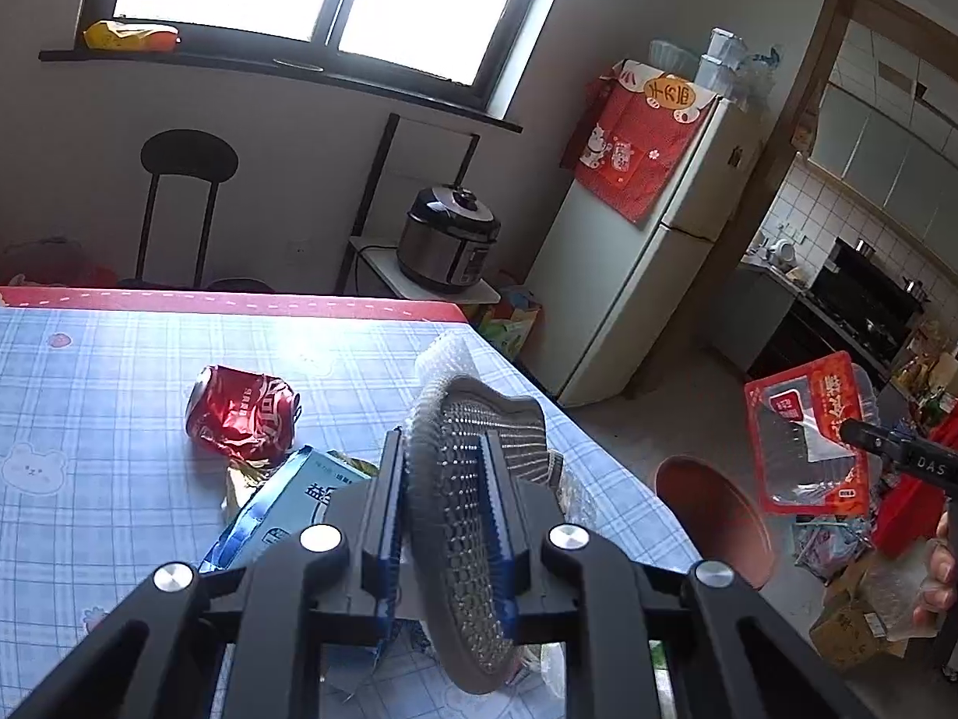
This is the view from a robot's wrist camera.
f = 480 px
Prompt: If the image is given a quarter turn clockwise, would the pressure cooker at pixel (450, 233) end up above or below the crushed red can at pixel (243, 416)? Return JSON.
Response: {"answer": "below"}

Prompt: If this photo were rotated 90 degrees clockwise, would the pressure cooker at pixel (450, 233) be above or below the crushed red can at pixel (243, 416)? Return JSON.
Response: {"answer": "below"}

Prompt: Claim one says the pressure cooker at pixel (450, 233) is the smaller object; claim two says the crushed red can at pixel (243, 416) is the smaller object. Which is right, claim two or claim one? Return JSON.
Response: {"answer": "claim two"}

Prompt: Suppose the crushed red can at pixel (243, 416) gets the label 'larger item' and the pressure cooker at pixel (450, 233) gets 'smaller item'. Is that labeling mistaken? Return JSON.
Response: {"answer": "yes"}

